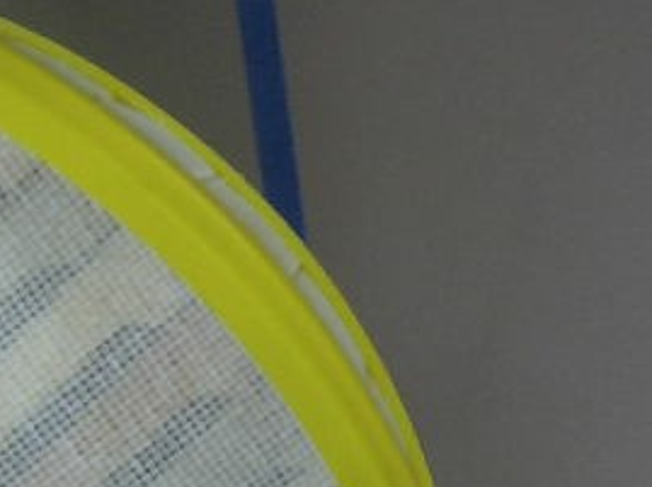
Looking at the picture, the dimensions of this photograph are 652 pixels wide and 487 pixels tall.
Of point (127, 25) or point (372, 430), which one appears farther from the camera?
point (127, 25)

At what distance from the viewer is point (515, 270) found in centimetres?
31.1

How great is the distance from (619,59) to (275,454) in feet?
0.571

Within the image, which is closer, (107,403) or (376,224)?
(107,403)

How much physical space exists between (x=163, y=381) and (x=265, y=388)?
0.062ft

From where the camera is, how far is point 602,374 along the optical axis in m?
0.315

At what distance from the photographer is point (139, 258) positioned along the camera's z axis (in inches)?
7.15

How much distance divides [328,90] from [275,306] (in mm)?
185

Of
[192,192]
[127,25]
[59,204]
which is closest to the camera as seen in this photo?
[192,192]

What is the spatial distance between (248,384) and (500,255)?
14.6 cm

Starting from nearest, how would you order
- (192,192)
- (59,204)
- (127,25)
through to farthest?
(192,192)
(59,204)
(127,25)

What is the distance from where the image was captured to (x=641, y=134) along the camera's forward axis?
0.308 metres

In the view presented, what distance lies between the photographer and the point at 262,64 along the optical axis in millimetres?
305

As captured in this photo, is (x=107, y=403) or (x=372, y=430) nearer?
(x=372, y=430)

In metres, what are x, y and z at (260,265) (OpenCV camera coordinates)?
(-0.007, 0.003, 0.127)

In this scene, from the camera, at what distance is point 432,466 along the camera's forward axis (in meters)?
0.317

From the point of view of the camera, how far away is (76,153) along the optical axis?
126 mm

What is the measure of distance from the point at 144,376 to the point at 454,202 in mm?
142

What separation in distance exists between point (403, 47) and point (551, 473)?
0.419ft

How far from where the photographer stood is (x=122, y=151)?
126 mm

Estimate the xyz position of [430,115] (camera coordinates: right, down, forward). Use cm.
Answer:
(2.8, -3.5, 30.6)

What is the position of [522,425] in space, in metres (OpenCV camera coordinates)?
(0.056, 0.052, 0.316)

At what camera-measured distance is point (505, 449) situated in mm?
317
